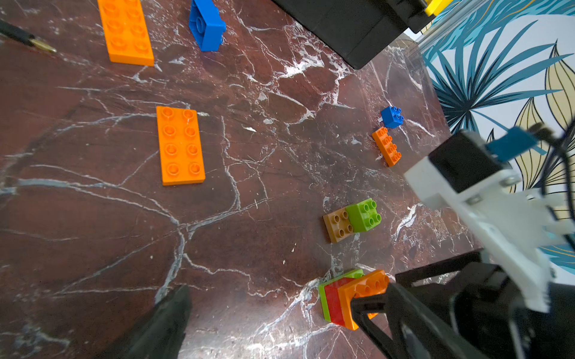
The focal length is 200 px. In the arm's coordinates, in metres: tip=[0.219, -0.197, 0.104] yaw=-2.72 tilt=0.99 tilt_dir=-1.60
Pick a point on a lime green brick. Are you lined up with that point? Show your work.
Lime green brick: pixel (364, 216)
Going straight down, the gripper lands at: (224, 280)
Gap right in the image ≈ 0.150 m
Gap up in the image ≈ 0.062 m
Image right, in the arm's axes = (cos(yaw), sin(yaw)) = (cos(-2.72), sin(-2.72)) = (-0.912, -0.409)
Image up, in the arm's axes = (-sin(yaw), cos(yaw)) = (0.409, -0.912)
Move = gap right · image right + gap up · image up = 0.150 · (-0.912, -0.409) + 0.062 · (0.409, -0.912) = (-0.111, -0.118) m
Goal = tip + move = (0.219, -0.197) + (-0.111, -0.118) = (0.108, -0.315) m
Length of the move = √((-0.111)² + (-0.118)²) = 0.162 m
Lined up (within 0.02 m)? 0.162 ≥ 0.02, so no
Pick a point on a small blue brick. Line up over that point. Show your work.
Small blue brick: pixel (392, 118)
Going straight down, the gripper lands at: (224, 280)
Gap right in the image ≈ 0.280 m
Gap up in the image ≈ 0.251 m
Image right, in the arm's axes = (cos(yaw), sin(yaw)) = (cos(-2.72), sin(-2.72)) = (-0.912, -0.409)
Image up, in the arm's axes = (-sin(yaw), cos(yaw)) = (0.409, -0.912)
Move = gap right · image right + gap up · image up = 0.280 · (-0.912, -0.409) + 0.251 · (0.409, -0.912) = (-0.153, -0.343) m
Goal = tip + move = (0.219, -0.197) + (-0.153, -0.343) = (0.066, -0.540) m
Length of the move = √((-0.153)² + (-0.343)²) = 0.376 m
Lined up to begin with (within 0.02 m)? 0.376 ≥ 0.02, so no
